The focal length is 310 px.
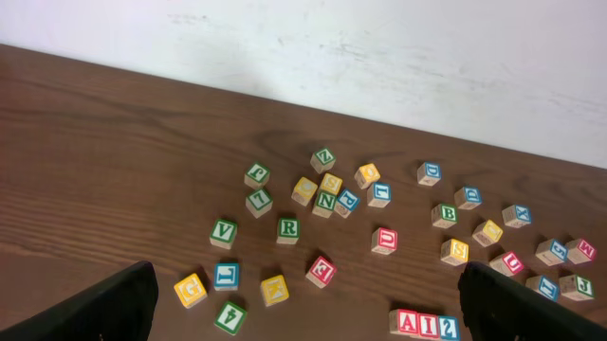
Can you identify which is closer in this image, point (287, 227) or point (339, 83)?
point (287, 227)

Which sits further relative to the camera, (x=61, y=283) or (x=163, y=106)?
(x=163, y=106)

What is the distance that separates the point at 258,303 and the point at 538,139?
646 millimetres

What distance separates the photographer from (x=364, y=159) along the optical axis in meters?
0.581

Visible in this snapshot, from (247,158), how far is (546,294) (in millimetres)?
528

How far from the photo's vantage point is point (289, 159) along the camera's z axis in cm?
54.9

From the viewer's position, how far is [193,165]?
0.507 meters

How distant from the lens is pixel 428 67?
51.7cm

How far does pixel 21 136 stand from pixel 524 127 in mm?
898

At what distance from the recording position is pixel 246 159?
532 millimetres

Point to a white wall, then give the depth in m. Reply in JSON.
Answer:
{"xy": [380, 57], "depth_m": 0.510}

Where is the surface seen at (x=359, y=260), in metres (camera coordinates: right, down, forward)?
(0.084, 0.141, 0.480)

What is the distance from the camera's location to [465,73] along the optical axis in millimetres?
520

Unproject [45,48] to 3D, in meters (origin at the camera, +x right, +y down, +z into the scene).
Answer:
(-0.480, -0.225, 0.561)

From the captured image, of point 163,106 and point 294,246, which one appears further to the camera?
point 163,106

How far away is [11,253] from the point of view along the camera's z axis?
39.6 cm

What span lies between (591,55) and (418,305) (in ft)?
1.534

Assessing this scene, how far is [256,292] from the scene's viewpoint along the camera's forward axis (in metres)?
0.430
